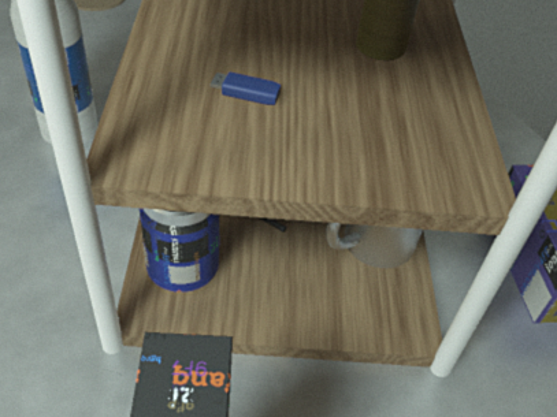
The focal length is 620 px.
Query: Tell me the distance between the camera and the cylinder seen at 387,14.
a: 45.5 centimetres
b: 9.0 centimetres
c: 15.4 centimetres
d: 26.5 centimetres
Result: a
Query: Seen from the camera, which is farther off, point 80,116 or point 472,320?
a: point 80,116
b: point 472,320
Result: a
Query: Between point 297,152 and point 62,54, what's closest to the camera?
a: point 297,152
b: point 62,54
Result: b
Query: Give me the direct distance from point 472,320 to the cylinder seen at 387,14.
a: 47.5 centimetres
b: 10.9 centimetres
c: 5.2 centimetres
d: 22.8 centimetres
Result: d
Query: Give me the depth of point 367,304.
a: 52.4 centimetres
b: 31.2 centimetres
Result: a
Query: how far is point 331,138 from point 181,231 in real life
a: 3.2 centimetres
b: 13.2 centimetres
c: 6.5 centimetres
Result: b
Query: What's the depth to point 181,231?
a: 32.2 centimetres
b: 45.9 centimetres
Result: b
